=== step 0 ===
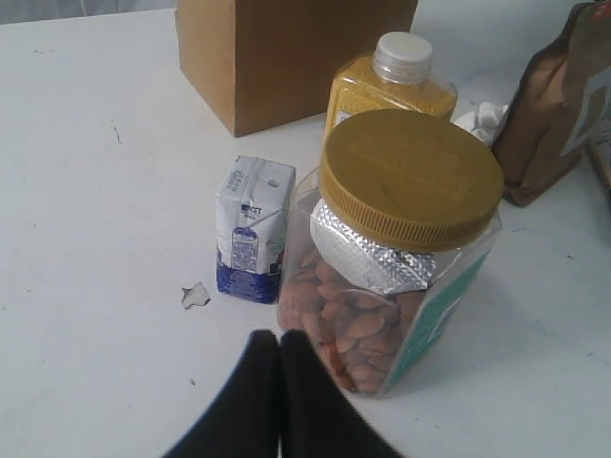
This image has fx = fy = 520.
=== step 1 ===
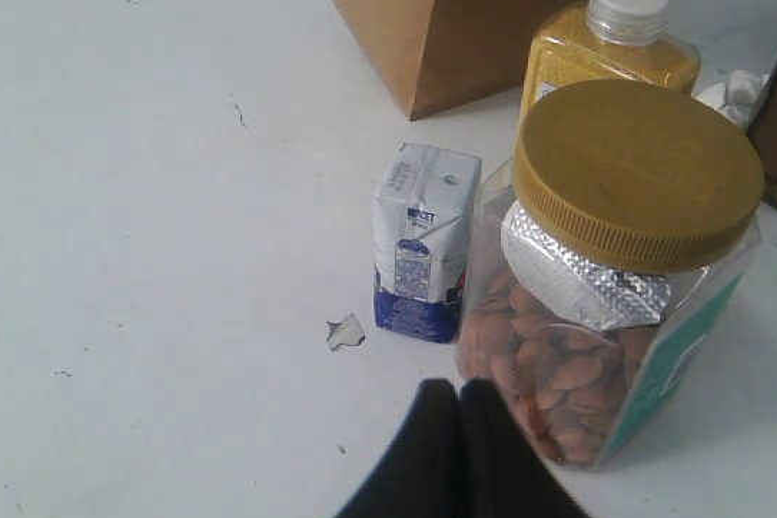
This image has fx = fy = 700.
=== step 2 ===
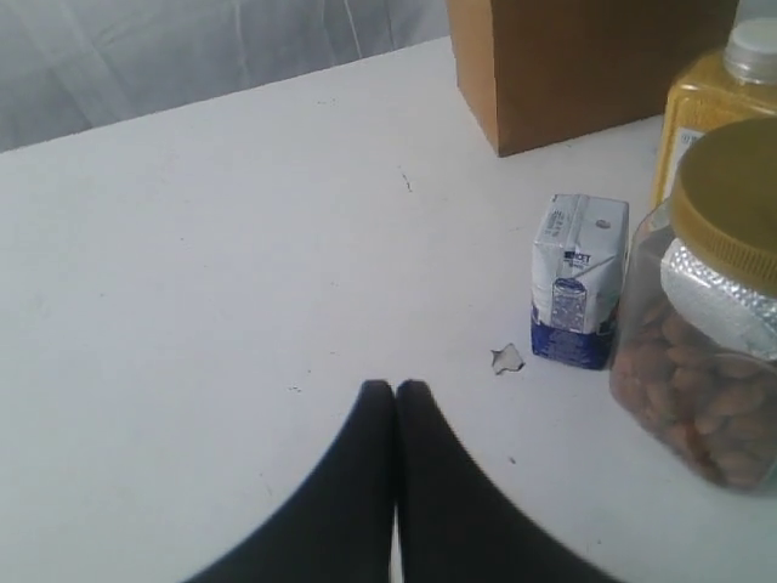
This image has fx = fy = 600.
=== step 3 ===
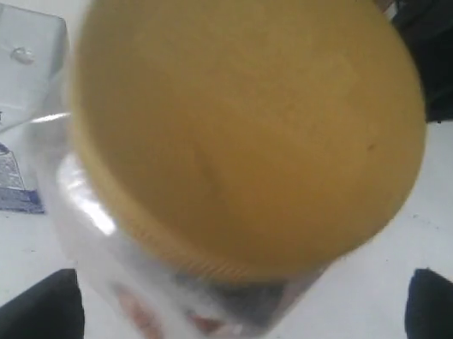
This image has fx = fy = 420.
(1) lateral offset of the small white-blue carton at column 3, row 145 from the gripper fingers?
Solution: About 0.091 metres to the left.
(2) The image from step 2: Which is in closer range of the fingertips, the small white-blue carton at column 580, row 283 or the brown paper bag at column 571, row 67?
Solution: The small white-blue carton is nearest.
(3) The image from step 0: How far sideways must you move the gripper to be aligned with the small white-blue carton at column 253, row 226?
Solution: About 0.013 metres to the left.
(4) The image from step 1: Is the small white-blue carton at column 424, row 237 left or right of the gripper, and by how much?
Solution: Approximately 0.013 metres to the left.
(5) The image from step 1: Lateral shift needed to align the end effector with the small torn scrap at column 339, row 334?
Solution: About 0.061 metres to the left.
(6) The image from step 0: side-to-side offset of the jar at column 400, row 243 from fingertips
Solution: 0.059 metres to the right to line up with the jar at column 400, row 243.
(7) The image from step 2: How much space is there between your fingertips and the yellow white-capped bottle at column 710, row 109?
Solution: 0.314 metres in a straight line.
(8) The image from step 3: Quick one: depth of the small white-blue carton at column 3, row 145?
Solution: 0.160 metres.
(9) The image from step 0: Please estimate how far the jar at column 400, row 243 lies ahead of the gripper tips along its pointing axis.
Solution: About 0.126 metres.
